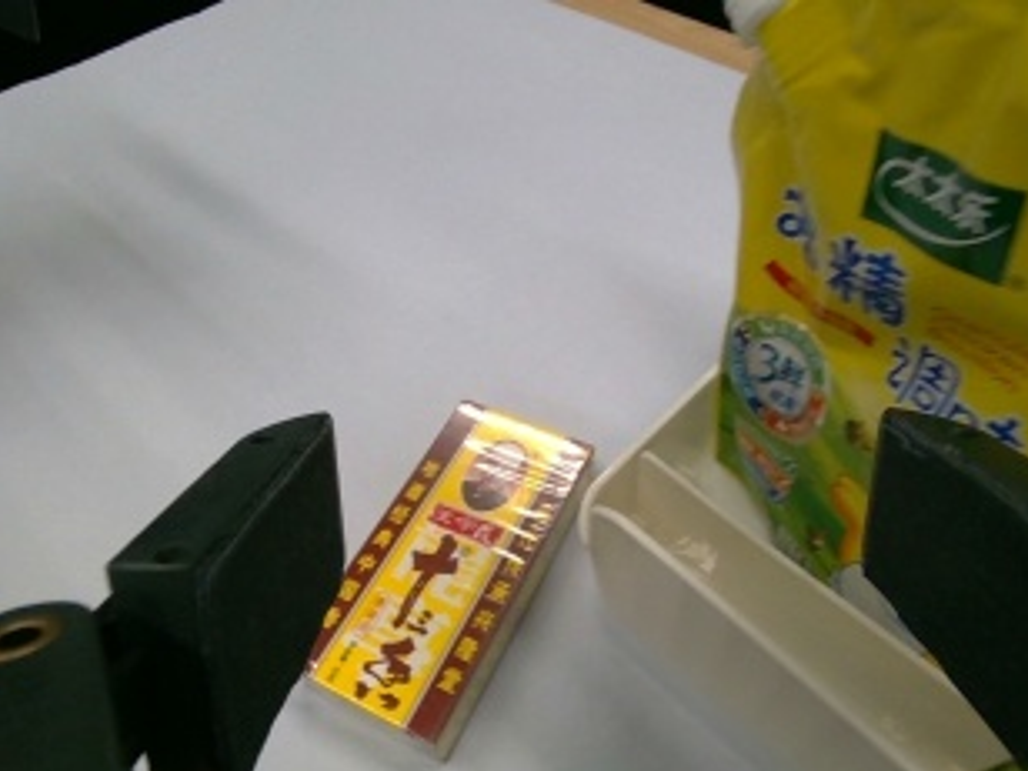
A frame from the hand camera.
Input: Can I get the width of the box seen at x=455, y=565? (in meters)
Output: 0.060 m
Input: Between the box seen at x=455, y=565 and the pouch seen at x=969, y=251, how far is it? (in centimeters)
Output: 18.5 cm
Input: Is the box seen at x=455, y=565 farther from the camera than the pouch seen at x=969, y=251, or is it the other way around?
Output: The box
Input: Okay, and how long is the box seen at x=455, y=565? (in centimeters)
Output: 11.6 cm
